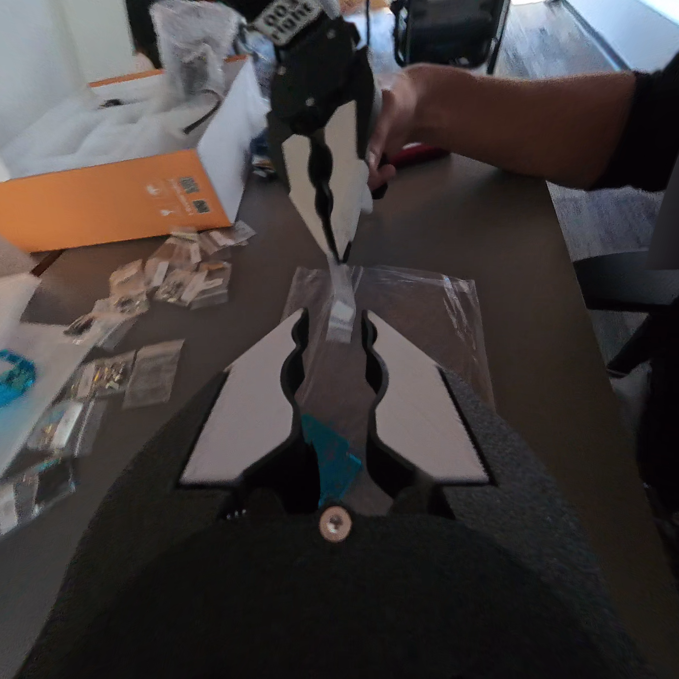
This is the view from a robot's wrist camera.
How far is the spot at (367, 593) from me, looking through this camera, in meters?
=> Its depth is about 0.043 m.
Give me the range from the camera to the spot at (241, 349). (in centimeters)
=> 25.1 cm, roughly.
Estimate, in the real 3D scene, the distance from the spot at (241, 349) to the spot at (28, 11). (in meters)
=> About 0.535 m, straight-line.
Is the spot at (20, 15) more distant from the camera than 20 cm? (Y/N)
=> Y
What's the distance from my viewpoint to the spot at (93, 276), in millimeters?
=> Its depth is about 333 mm.
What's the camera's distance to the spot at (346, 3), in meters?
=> 3.880 m, roughly.
